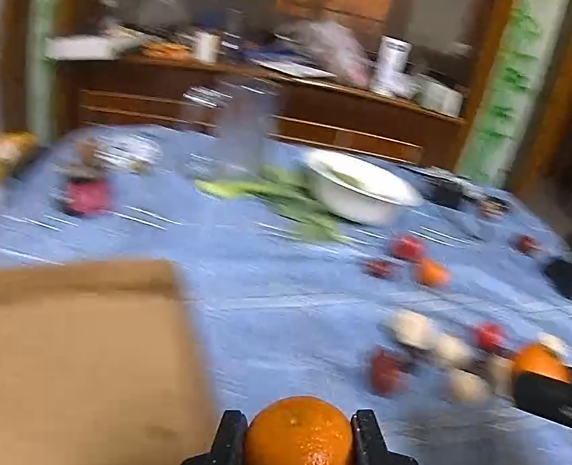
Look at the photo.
Tell me the distance from the viewpoint to the spot at pixel x=165, y=36. [mm] Answer: 1157mm
I want to know how far the spot at pixel x=130, y=192 is from the camera. [mm] Answer: 500mm
Check whether the distance from the camera to the spot at pixel x=371, y=447 exceeds 40mm. Answer yes or no. Answer: yes
Range to the spot at pixel x=460, y=253, in mm? Answer: 527mm
please estimate depth for the spot at pixel x=391, y=141
[mm] Answer: 1090mm
The spot at pixel x=320, y=58 or the spot at pixel x=448, y=381: which one is farther away from the camera? Answer: the spot at pixel x=320, y=58
